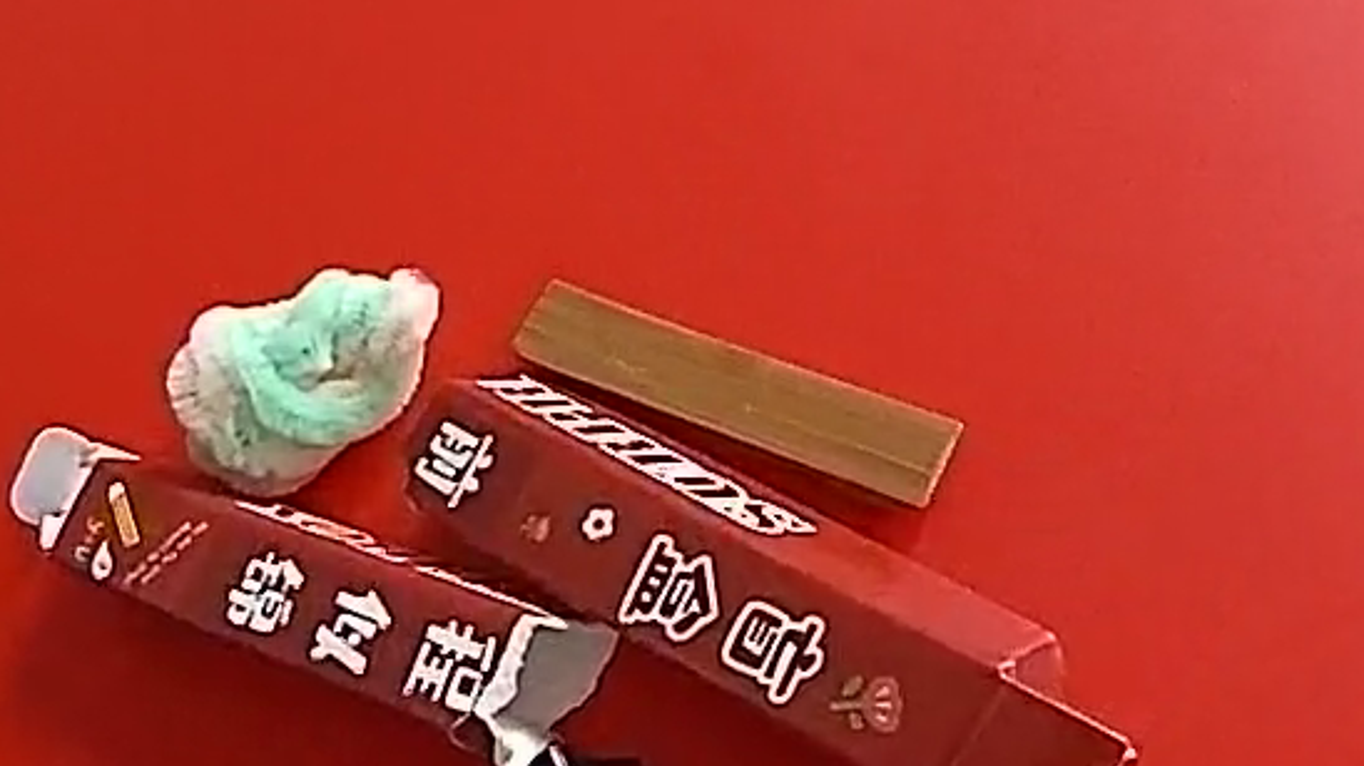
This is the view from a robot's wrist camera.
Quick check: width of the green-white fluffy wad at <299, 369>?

2.3 centimeters

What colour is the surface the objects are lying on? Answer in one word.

Red

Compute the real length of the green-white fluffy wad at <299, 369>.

3.5 centimeters

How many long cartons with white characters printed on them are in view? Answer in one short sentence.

There are two long cartons.

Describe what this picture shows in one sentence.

Long cardboard cartons printed with white characters lie on a plain surface near a flat brown strip and a crumpled mint-green and white wad.

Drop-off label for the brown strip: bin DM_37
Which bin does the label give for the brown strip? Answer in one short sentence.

The label gives bin DM_37.

